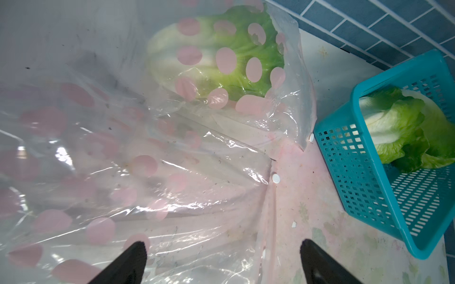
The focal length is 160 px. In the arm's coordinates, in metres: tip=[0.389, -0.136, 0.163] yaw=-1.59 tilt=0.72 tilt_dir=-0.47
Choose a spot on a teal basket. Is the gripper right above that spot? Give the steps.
Teal basket: pixel (405, 204)
Where the gripper would land: (186, 206)
Gap right in the picture ~ 0.429 m
Gap up in the picture ~ -0.012 m
Picture right, in the arm's axes = (cos(yaw), sin(yaw)) = (cos(-1.59), sin(-1.59)) = (-0.019, -1.000)
Picture up, in the arm's axes = (-sin(yaw), cos(yaw)) = (1.000, -0.019)
Move = gap right * picture right + gap up * picture up = 0.429 * (-0.019, -1.000) + (-0.012) * (1.000, -0.019) = (-0.020, -0.429) m
Goal = tip + move = (0.389, -0.136) + (-0.020, -0.429) = (0.369, -0.565) m
Length of the move = sqrt((-0.020)**2 + (-0.429)**2) = 0.429 m
Lined up (within 0.02 m)? 0.429 >= 0.02, so no
